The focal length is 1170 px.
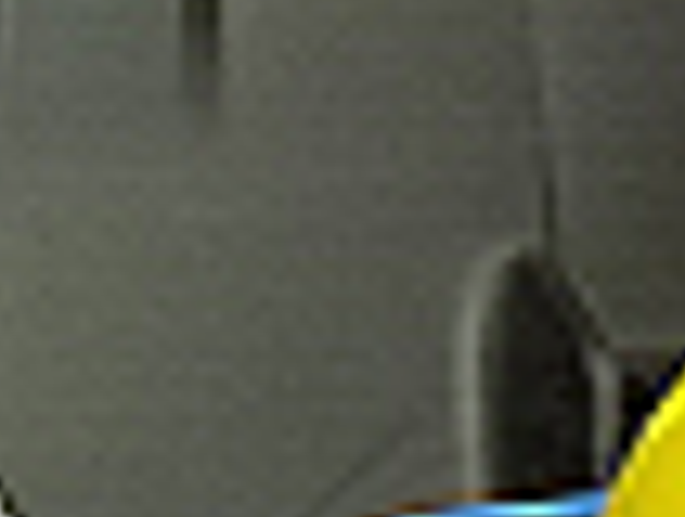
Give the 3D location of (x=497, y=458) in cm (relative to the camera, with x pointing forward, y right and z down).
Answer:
(43.9, 5.7, 7.5)

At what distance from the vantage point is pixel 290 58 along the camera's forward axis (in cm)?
45.0

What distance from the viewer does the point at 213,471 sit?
0.42 m

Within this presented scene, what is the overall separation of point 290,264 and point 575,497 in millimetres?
137

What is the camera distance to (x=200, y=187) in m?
0.43

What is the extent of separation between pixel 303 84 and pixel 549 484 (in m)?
0.18

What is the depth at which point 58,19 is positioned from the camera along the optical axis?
1.415 ft

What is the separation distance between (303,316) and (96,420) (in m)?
0.08

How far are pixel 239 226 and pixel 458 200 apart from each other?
0.280 feet

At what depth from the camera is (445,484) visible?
1.422 ft

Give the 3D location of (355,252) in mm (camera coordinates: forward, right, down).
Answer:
(441, 4, -2)

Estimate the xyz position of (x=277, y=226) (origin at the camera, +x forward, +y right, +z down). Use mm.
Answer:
(437, -25, -12)

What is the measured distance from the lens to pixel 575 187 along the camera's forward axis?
499 millimetres

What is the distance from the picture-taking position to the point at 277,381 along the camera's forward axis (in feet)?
1.40

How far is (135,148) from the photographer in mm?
431

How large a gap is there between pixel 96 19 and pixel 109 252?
0.289ft

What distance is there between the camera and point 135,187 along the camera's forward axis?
42.9 centimetres

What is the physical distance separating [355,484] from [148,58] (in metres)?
0.18
